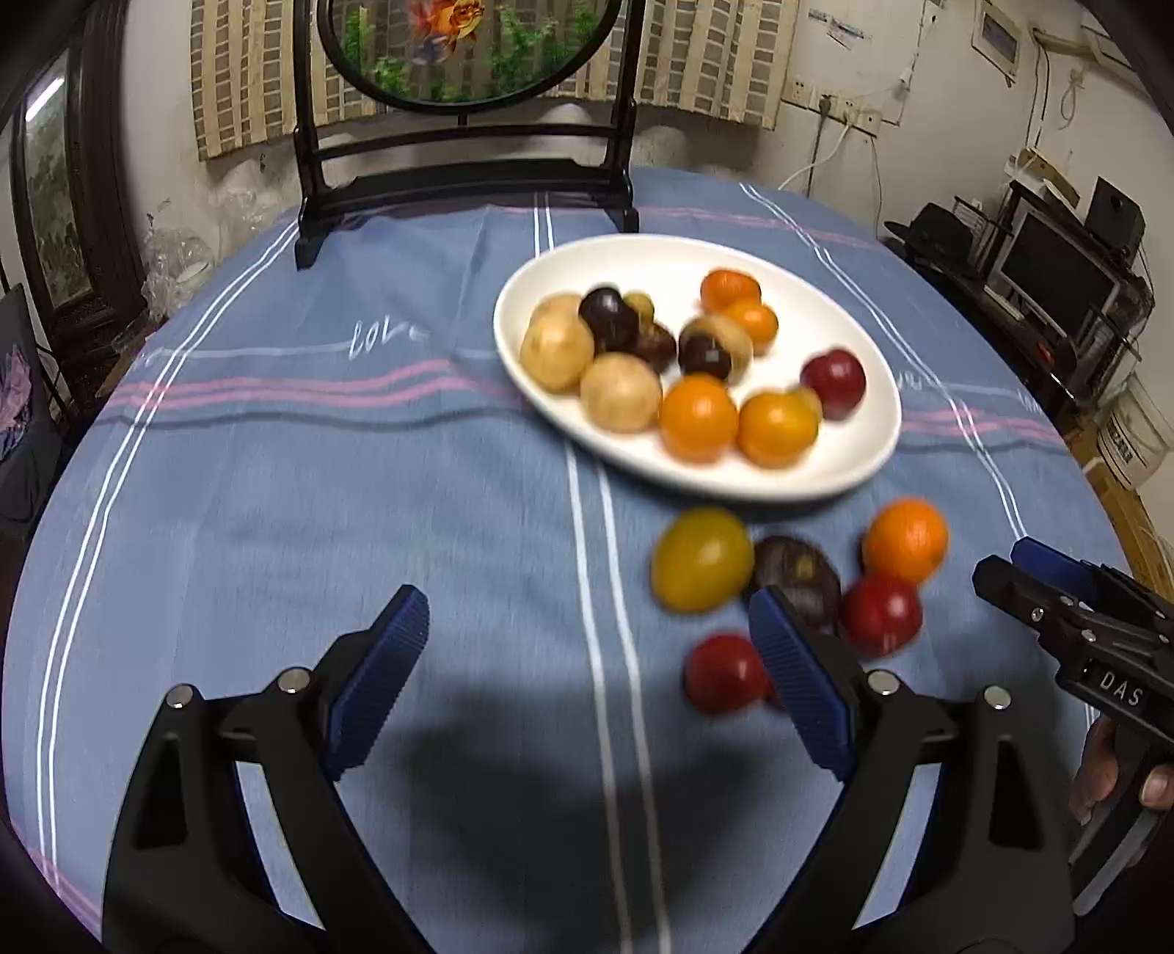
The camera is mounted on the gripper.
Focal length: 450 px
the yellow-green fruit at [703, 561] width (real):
3.9 centimeters
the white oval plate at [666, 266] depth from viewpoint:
32.7 centimeters
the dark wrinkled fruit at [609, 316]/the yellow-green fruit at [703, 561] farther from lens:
The dark wrinkled fruit
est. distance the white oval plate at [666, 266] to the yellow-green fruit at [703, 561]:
25.7 centimeters
